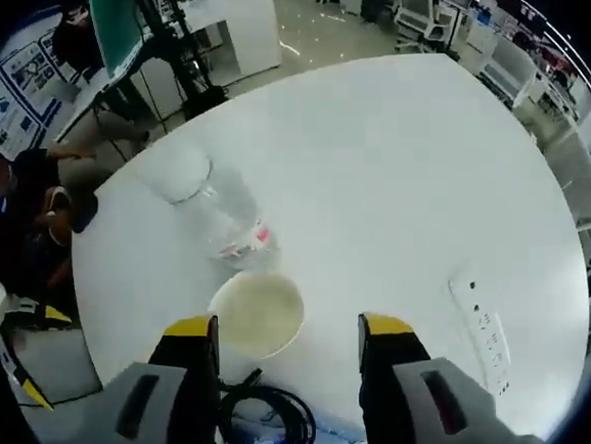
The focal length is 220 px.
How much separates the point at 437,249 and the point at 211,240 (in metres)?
0.288

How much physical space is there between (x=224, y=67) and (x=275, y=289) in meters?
2.203

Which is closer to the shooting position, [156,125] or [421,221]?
[421,221]

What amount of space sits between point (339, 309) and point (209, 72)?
7.358ft

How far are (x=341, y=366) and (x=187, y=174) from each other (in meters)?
0.333

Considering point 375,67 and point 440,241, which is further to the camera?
point 375,67

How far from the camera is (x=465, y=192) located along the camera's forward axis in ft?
0.833

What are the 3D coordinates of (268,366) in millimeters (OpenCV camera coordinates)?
(-29, 161, 200)

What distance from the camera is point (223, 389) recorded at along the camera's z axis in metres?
0.184

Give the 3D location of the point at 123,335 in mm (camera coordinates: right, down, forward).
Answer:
(-257, 170, 213)

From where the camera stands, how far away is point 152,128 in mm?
1326

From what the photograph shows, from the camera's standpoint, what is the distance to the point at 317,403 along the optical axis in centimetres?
17.8

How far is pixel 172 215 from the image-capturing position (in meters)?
0.274

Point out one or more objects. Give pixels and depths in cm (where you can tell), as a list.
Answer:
- white cup (256, 311): 15.0 cm
- white power strip (489, 338)
- cable coil (263, 424)
- bottle (212, 203): 27.5 cm

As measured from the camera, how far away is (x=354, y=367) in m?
0.193

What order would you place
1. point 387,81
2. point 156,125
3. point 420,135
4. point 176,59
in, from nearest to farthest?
point 420,135
point 387,81
point 176,59
point 156,125

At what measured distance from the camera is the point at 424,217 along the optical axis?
24.7 centimetres

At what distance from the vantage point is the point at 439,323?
198mm
